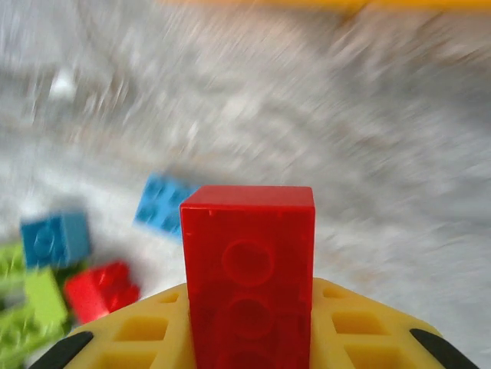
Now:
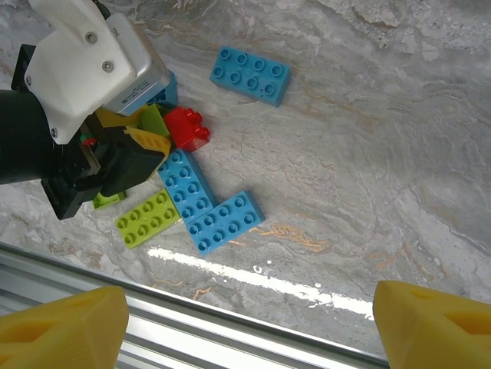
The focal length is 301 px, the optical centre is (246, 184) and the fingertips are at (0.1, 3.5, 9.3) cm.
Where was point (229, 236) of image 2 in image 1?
out of view
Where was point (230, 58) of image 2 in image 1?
[162, 192]
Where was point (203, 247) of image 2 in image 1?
out of view
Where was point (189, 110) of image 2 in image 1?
[105, 270]
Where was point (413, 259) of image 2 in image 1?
out of view
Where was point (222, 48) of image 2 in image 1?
[151, 176]
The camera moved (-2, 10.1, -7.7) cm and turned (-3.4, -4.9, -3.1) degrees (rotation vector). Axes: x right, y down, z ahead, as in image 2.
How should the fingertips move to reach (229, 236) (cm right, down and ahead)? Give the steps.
Match in image 1: out of view, so can't triangulate
Estimated depth ≈ 25.8 cm
Right of the camera = (x - centre x) × depth / focal length = (229 - 246) × 25.8 / 301 = -1.5 cm
Down from the camera = (y - centre y) × depth / focal length = (236 - 184) × 25.8 / 301 = 4.5 cm
From the fingertips = (right, down, depth) - fingertips = (-1.5, 4.5, 25.8) - (0.1, 3.5, 9.3) = (-1.6, 1.0, 16.5) cm
Would closing now pinch that exact spot? no
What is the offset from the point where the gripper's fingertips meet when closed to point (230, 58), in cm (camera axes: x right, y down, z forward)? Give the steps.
Match in image 1: (162, 192)
Lens distortion: small
Corrected for the turn = (162, 192) rotated by (3.4, 4.9, 3.1) degrees = (189, 170)
Shift in y = 170 - 58 = 112 px
Pixels from centre = 170 - 184 = -14 px
Depth = (focal length × move down - pixels from centre × move ahead) / shift = (301 × 10.1 - (-14) × (-7.7)) / 112 = (3040.1 - 107.8) / 112 = 2932.3 / 112 = 26.2 cm
Right of the camera = (x - centre x) × depth / focal length = (230 - 246) × 26.2 / 301 = -1.4 cm
Down from the camera = (y - centre y) × depth / focal length = (58 - 184) × 26.2 / 301 = -11.0 cm
From the fingertips = (right, down, depth) - fingertips = (-1.4, -11.0, 26.2) - (0.1, 3.5, 9.3) = (-1.5, -14.5, 16.9) cm
Would closing now pinch that exact spot? no
